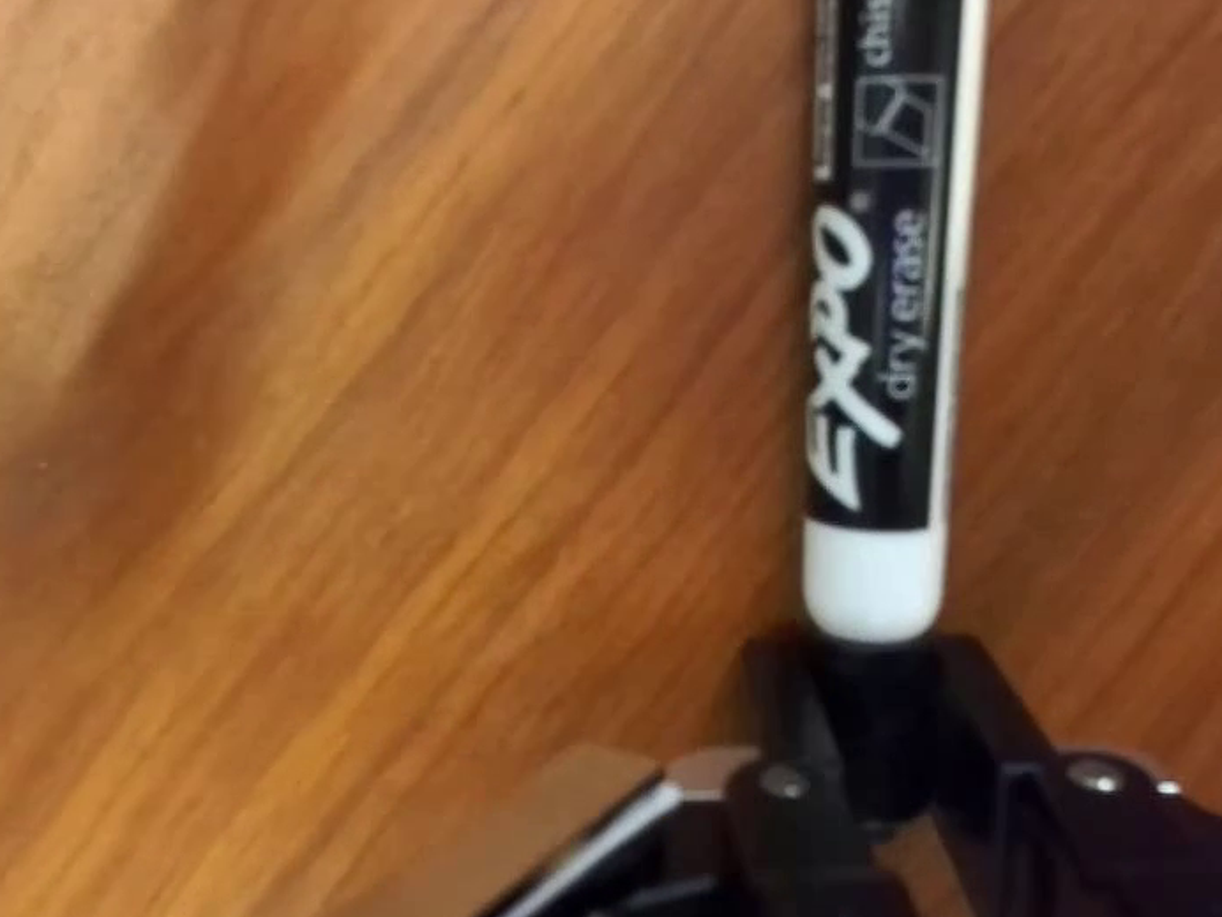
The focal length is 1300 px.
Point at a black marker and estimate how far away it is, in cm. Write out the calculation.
Pixel: (883, 294)
Edges: (810, 292), (963, 300)
Span in pixels = √((963 − 810)² + (300 − 292)²) = 153 px
Real span ≈ 1.7 cm
Depth = focal length × real span ÷ span in pixels = 1300 × 1.7 ÷ 153 = 14.4 cm
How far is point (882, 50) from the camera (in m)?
0.132
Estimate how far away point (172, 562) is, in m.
0.159
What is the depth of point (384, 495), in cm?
15.8
